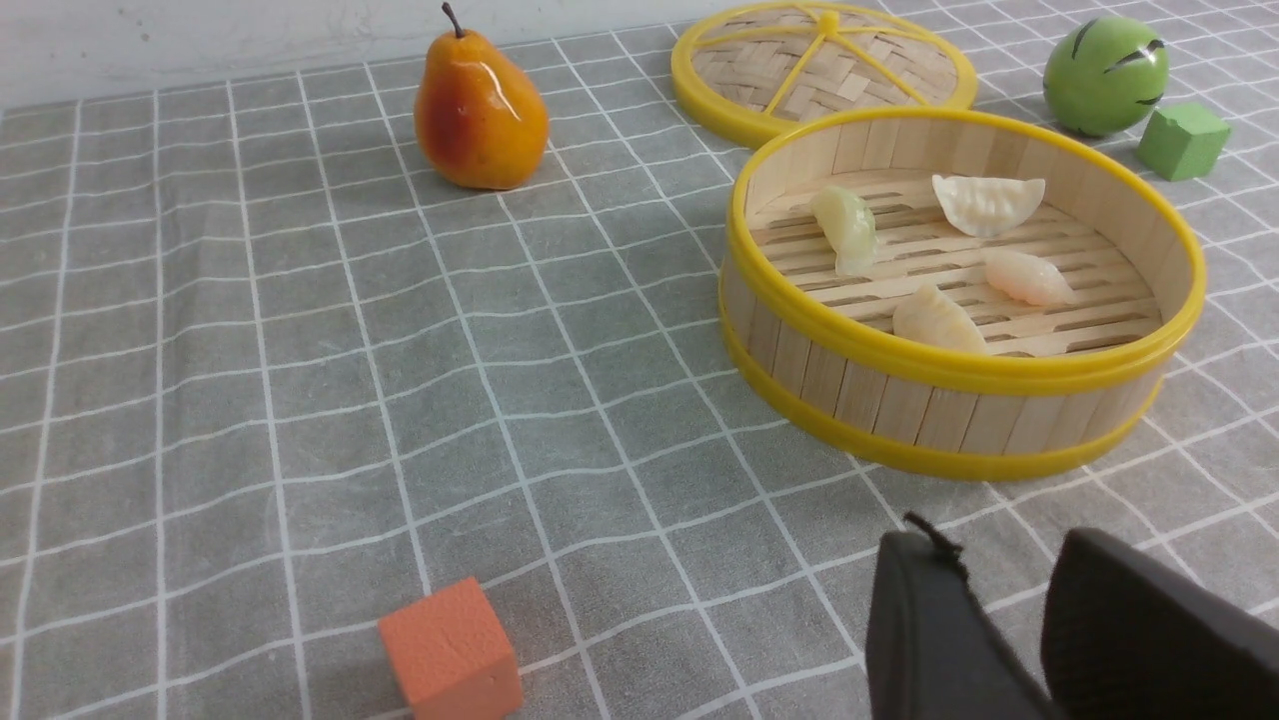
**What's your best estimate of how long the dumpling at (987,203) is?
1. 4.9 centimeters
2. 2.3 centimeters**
1

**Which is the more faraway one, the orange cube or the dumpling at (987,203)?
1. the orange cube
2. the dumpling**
2

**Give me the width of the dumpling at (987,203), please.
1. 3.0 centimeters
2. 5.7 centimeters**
1

